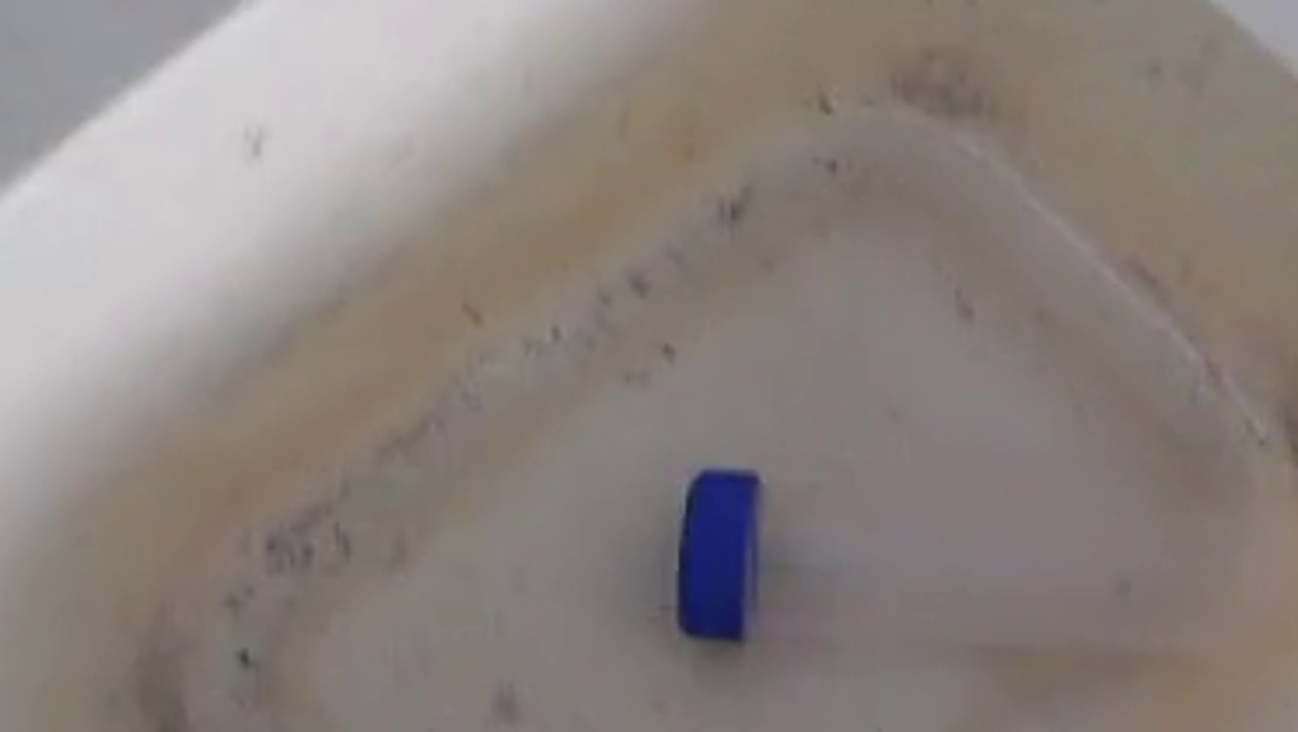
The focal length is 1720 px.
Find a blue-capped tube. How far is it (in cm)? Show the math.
Location: (718, 558)
Opposite edges: (680, 551), (1273, 603)
Size in the image = sqrt((1273 - 680)^2 + (603 - 551)^2) = 595 px
Physical size: about 11.4 cm
Distance = focal length * physical size / size in the image = 1720 * 11.4 / 595 = 33.0 cm
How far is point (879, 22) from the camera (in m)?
0.346
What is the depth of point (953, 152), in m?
0.368
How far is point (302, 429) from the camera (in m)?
0.354
